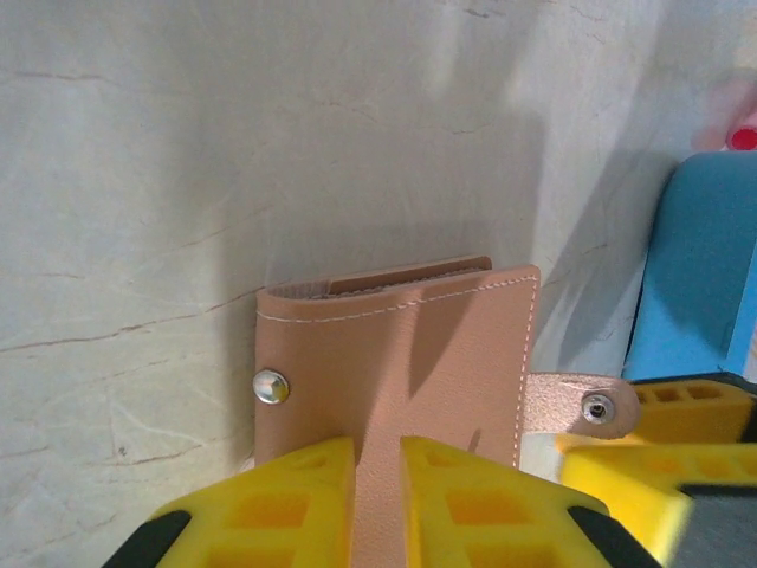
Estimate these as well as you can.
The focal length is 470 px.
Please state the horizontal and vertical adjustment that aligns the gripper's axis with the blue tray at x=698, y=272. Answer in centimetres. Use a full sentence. The sideways and vertical offset from the gripper's axis to the blue tray at x=698, y=272 is 15.9 cm to the right and 2.1 cm down.
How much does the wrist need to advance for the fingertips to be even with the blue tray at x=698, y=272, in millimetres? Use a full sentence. Along the tool axis, the blue tray at x=698, y=272 sits beyond the tool tip by 137 mm.
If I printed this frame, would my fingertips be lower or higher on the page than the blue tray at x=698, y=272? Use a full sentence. In the frame, the fingertips appear lower than the blue tray at x=698, y=272.
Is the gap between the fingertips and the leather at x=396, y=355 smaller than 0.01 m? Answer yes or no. No
